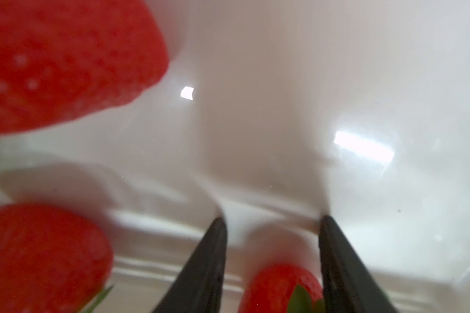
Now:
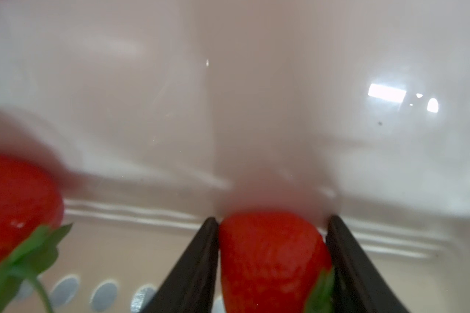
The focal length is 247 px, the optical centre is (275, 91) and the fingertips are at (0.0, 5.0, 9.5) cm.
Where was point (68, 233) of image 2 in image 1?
[107, 294]
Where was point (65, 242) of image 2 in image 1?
[104, 303]
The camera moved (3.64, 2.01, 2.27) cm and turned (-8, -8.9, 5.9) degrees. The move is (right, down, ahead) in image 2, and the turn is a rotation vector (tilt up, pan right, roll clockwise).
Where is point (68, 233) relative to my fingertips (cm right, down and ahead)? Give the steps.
Same point in image 1: (107, 294)
Lens distortion: small
Without the rotation = (107, 294) rotated by (8, 8.9, -5.9) degrees = (186, 241)
Disparity in x = 186 - 68 = 118 px
Pixels from centre = 186 - 275 = -89 px
Depth = (focal length × move right - pixels from centre × move ahead) / disparity = (247 × 3.64 - (-89) × 2.27) / 118 = (899.08 - (-202.03)) / 118 = 1101.11 / 118 = 9.3 cm
Right of the camera ≈ -7.8 cm
Down from the camera ≈ 5.0 cm
From the fingertips = (right, down, depth) - fingertips = (-7.8, 5.0, 9.3) - (0.0, 5.0, 9.5) = (-7.8, 0.0, -0.2) cm
Between the fingers? no
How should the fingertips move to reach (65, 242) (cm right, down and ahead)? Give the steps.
Same point in image 1: (104, 303)
Lens distortion: small
Without the rotation = (104, 303) rotated by (8, 8.9, -5.9) degrees = (185, 248)
Disparity in x = 185 - 65 = 120 px
Pixels from centre = 185 - 275 = -90 px
Depth = (focal length × move right - pixels from centre × move ahead) / disparity = (247 × 3.64 - (-90) × 2.27) / 120 = (899.08 - (-204.3)) / 120 = 1103.38 / 120 = 9.2 cm
Right of the camera ≈ -7.8 cm
Down from the camera ≈ 5.3 cm
From the fingertips = (right, down, depth) - fingertips = (-7.8, 5.3, 9.2) - (0.0, 5.0, 9.5) = (-7.8, 0.3, -0.3) cm
Between the fingers? no
